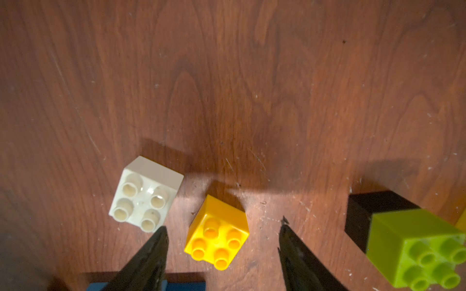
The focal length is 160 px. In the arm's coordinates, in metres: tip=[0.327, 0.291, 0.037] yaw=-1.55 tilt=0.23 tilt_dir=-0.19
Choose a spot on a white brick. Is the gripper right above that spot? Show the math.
White brick: at (146, 191)
Going straight down, the gripper lands at: (228, 228)
Gap right in the image ≈ -0.048 m
Gap up in the image ≈ 0.024 m
Image right, in the arm's axes = (cos(yaw), sin(yaw)) = (cos(-1.55), sin(-1.55)) = (0.021, -1.000)
Image up, in the arm's axes = (-sin(yaw), cos(yaw)) = (1.000, 0.021)
Move = gap right × image right + gap up × image up = -0.048 × (0.021, -1.000) + 0.024 × (1.000, 0.021) = (0.023, 0.049) m
New position = tip + move = (0.327, 0.291) + (0.023, 0.049) = (0.350, 0.340) m
Distance to move = √(0.023² + 0.049²) = 0.054 m
Lined up (within 0.02 m)? 0.054 ≥ 0.02, so no
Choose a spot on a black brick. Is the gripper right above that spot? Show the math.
Black brick: at (365, 211)
Going straight down, the gripper lands at: (228, 228)
Gap right in the image ≈ 0.089 m
Gap up in the image ≈ 0.007 m
Image right, in the arm's axes = (cos(yaw), sin(yaw)) = (cos(-1.55), sin(-1.55)) = (0.021, -1.000)
Image up, in the arm's axes = (-sin(yaw), cos(yaw)) = (1.000, 0.021)
Move = gap right × image right + gap up × image up = 0.089 × (0.021, -1.000) + 0.007 × (1.000, 0.021) = (0.009, -0.089) m
New position = tip + move = (0.327, 0.291) + (0.009, -0.089) = (0.336, 0.202) m
Distance to move = √(0.009² + (-0.089)²) = 0.089 m
Lined up (within 0.02 m)? 0.089 ≥ 0.02, so no
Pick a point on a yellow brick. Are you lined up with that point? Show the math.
Yellow brick: at (219, 234)
Going straight down, the gripper lands at: (228, 228)
Gap right in the image ≈ -0.006 m
Gap up in the image ≈ -0.004 m
Image right, in the arm's axes = (cos(yaw), sin(yaw)) = (cos(-1.55), sin(-1.55)) = (0.021, -1.000)
Image up, in the arm's axes = (-sin(yaw), cos(yaw)) = (1.000, 0.021)
Move = gap right × image right + gap up × image up = -0.006 × (0.021, -1.000) + (-0.004) × (1.000, 0.021) = (-0.004, 0.006) m
New position = tip + move = (0.327, 0.291) + (-0.004, 0.006) = (0.323, 0.297) m
Distance to move = √((-0.004)² + 0.006²) = 0.007 m
Lined up (within 0.02 m)? 0.007 < 0.02, so yes
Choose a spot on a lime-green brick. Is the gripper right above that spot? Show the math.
Lime-green brick: at (415, 246)
Going straight down, the gripper lands at: (228, 228)
Gap right in the image ≈ 0.096 m
Gap up in the image ≈ 0.004 m
Image right, in the arm's axes = (cos(yaw), sin(yaw)) = (cos(-1.55), sin(-1.55)) = (0.021, -1.000)
Image up, in the arm's axes = (-sin(yaw), cos(yaw)) = (1.000, 0.021)
Move = gap right × image right + gap up × image up = 0.096 × (0.021, -1.000) + 0.004 × (1.000, 0.021) = (0.006, -0.096) m
New position = tip + move = (0.327, 0.291) + (0.006, -0.096) = (0.333, 0.195) m
Distance to move = √(0.006² + (-0.096)²) = 0.096 m
Lined up (within 0.02 m)? 0.096 ≥ 0.02, so no
